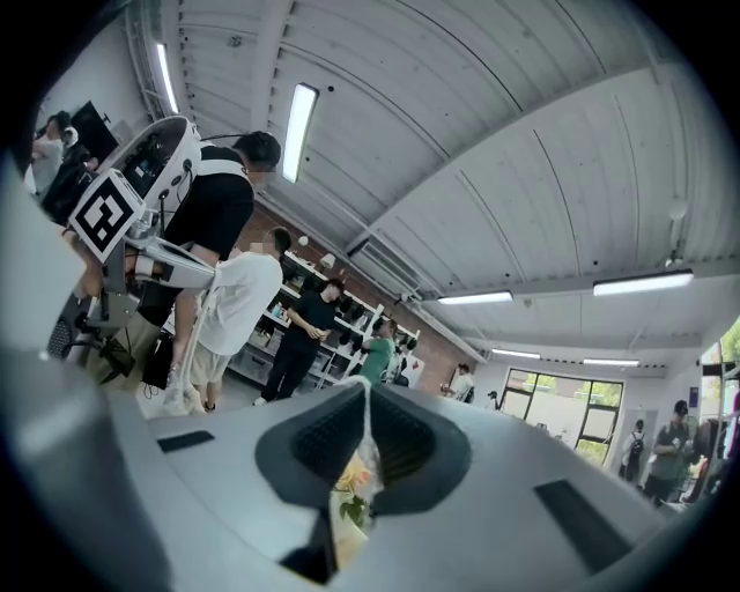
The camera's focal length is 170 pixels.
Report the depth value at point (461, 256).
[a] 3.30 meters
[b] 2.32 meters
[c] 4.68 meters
b
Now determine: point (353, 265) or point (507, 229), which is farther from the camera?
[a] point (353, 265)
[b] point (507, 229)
a
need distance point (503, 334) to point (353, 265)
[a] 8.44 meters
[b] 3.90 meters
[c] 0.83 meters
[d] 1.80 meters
b
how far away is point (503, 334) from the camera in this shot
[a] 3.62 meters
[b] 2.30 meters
a
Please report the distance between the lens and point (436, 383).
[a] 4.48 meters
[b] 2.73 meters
a
